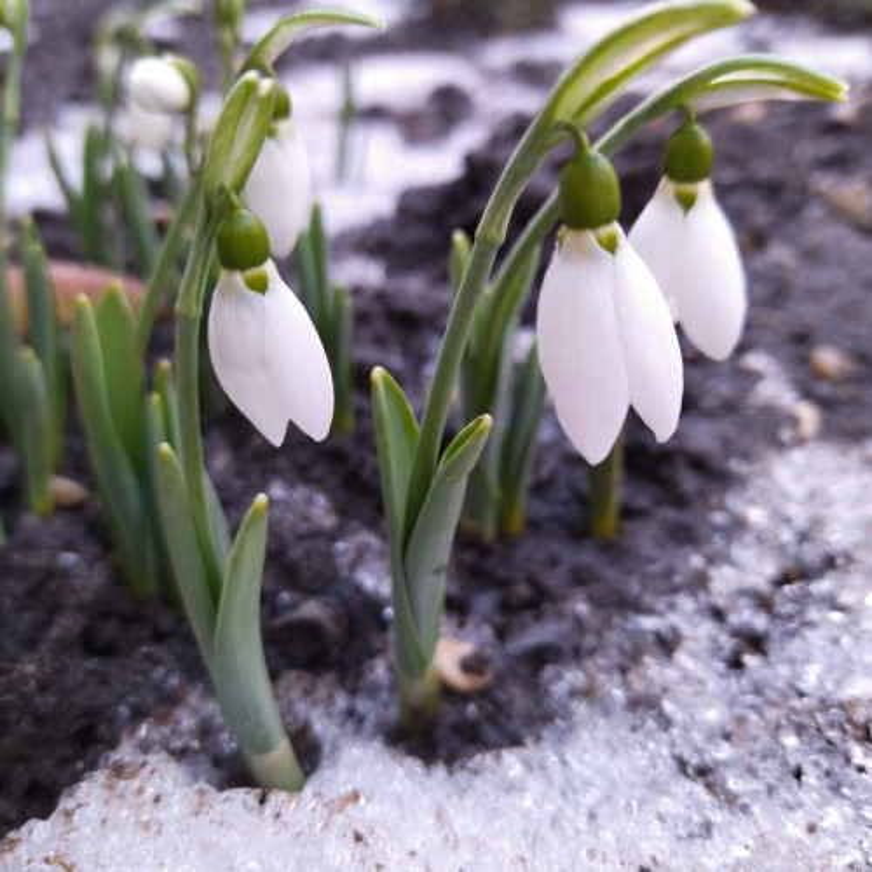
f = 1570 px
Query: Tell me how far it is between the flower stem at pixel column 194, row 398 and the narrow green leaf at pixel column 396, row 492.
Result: Approximately 1.1 inches.
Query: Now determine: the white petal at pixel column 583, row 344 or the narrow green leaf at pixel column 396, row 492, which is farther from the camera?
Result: The narrow green leaf.
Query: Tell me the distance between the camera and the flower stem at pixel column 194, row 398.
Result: Approximately 6.6 inches.
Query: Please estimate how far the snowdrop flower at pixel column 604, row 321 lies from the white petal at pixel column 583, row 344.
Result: Approximately 0.1 inches.
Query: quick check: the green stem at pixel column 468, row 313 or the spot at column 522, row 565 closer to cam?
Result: The green stem at pixel column 468, row 313.
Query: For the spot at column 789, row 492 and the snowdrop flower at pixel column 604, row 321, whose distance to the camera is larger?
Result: The spot at column 789, row 492.
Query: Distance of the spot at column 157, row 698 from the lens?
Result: Approximately 8.1 inches.
